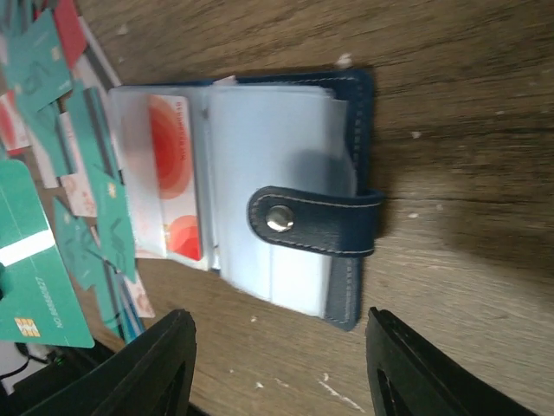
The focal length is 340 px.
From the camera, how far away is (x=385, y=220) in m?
0.123

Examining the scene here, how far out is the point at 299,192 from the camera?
0.114 metres

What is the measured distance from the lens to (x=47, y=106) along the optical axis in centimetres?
27.9

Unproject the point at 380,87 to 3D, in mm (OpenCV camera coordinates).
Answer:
(35, -40, 111)

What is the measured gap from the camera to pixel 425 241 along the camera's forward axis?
116 millimetres

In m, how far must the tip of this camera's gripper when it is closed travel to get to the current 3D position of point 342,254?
0.035

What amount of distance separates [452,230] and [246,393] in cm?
17.3

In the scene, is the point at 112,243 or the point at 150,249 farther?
the point at 112,243

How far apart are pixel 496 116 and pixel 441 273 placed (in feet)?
0.175

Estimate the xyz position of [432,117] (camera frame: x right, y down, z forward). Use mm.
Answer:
(49, -28, 104)

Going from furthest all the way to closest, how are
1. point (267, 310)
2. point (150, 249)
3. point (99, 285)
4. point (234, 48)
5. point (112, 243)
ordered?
point (99, 285), point (112, 243), point (150, 249), point (267, 310), point (234, 48)

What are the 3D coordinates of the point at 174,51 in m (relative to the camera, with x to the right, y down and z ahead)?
(-0.051, -0.078, 0.168)

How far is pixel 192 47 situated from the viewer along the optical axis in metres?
0.159

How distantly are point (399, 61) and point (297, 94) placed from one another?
0.035 m

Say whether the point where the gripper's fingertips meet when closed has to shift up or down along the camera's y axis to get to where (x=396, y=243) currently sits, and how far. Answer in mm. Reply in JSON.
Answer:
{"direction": "up", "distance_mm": 21}

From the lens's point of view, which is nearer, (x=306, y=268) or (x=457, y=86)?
(x=457, y=86)

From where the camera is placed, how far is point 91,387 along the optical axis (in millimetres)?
56

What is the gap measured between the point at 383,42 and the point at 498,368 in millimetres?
115

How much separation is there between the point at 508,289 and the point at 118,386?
0.110 metres

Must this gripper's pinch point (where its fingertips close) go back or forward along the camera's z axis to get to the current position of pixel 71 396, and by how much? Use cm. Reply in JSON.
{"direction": "back", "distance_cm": 4.2}

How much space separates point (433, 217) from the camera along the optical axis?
0.369ft

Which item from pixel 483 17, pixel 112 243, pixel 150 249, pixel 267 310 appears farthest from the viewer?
pixel 112 243

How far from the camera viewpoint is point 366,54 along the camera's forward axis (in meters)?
0.111

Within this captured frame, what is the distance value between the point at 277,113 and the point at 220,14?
5.6cm

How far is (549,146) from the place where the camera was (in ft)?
0.291

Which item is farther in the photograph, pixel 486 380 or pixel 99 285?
pixel 99 285

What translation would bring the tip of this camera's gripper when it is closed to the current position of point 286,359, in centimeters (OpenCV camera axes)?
(0.4, 4.7, 8.6)
